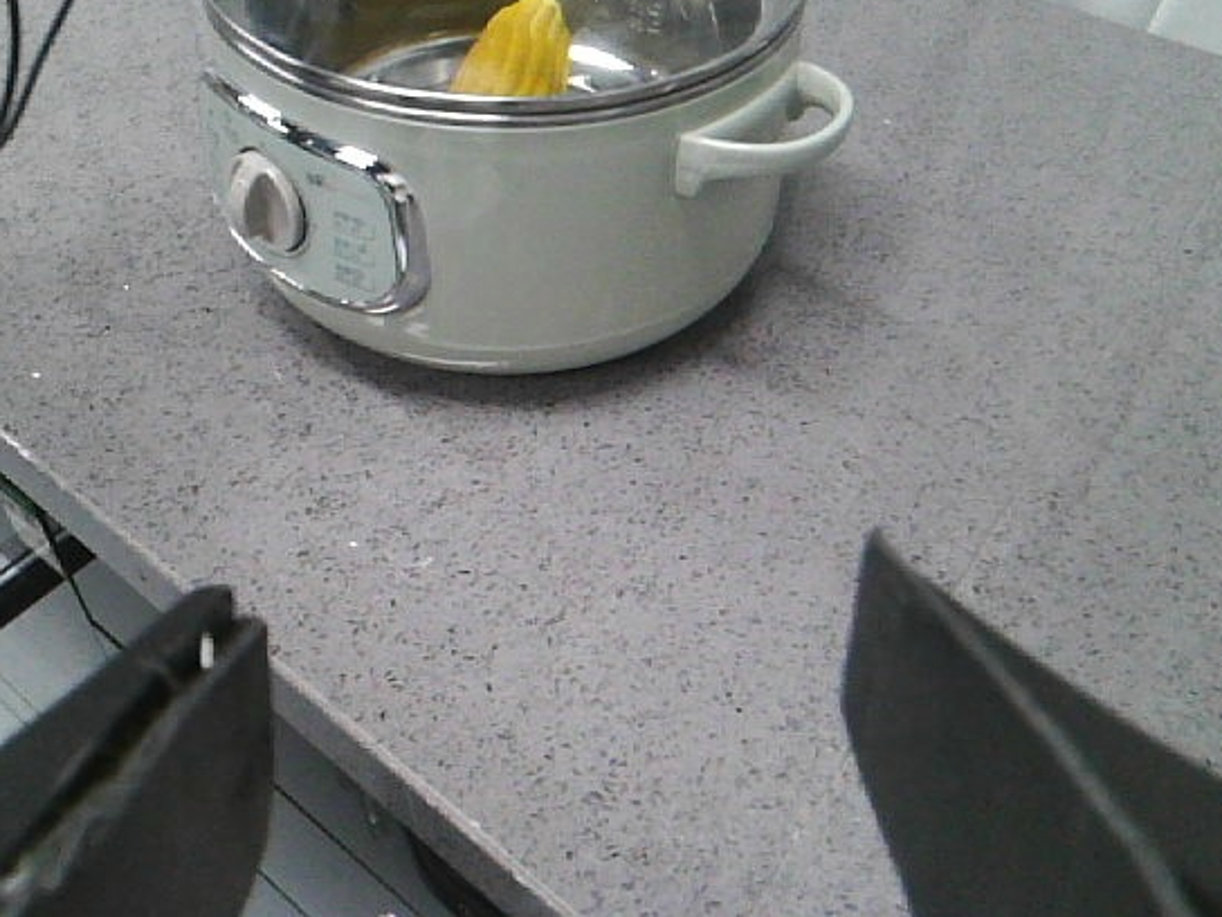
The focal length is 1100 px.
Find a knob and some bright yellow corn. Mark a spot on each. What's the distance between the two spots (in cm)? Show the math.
Knob: pixel (263, 210), depth ≈ 40.5 cm
Bright yellow corn: pixel (520, 52), depth ≈ 48.5 cm
Difference in the image plane ≈ 12.2 cm
Depth difference = 48.5 - 40.5 = 8.0 cm
Total distance = √(difference in the image plane² + depth difference²) = √(12.2² + 8.0²) = 14.6 cm
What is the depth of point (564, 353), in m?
0.431
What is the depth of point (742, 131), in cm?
39.0
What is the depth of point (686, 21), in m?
0.512
